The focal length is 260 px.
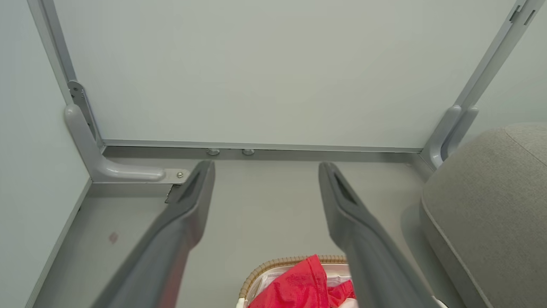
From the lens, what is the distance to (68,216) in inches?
18.92

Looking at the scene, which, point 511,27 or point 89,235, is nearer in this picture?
point 89,235

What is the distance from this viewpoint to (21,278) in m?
0.342

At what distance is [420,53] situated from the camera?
666mm

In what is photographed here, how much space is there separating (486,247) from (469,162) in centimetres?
16.3

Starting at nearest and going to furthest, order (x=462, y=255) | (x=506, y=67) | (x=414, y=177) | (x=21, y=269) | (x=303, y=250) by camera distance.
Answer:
1. (x=21, y=269)
2. (x=462, y=255)
3. (x=303, y=250)
4. (x=506, y=67)
5. (x=414, y=177)

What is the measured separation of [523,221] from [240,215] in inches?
21.75

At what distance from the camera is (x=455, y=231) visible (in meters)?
0.513

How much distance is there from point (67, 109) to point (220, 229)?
41.3cm

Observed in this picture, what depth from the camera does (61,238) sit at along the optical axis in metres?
0.455

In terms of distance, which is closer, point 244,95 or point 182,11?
point 182,11

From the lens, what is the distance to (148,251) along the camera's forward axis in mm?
69

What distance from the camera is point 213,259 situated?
55.9 cm

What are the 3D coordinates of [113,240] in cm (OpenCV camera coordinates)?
(-37.1, 19.9, 55.7)

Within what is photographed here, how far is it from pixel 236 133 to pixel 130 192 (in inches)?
13.17

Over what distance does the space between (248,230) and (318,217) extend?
19.4 centimetres

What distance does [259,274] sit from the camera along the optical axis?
38.6cm

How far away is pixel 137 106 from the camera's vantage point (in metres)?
0.645

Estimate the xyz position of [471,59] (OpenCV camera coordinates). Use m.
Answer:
(0.515, -0.245, 0.694)

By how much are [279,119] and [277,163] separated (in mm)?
173

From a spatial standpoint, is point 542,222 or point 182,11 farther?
point 182,11

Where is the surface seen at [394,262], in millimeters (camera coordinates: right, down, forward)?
(35, 31, 72)

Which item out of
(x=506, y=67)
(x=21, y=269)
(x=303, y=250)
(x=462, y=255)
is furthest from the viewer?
(x=506, y=67)
